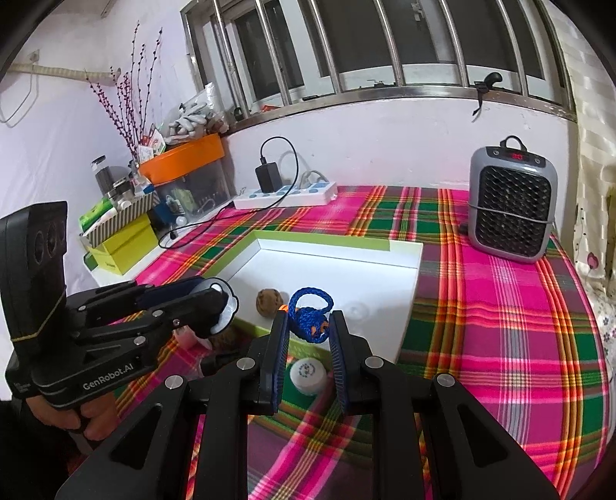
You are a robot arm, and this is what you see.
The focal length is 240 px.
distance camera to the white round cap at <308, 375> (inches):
6.4
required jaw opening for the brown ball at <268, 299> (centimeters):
2.7
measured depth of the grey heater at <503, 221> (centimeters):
19.7
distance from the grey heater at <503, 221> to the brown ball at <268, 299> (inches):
10.9
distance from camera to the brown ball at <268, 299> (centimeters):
23.4
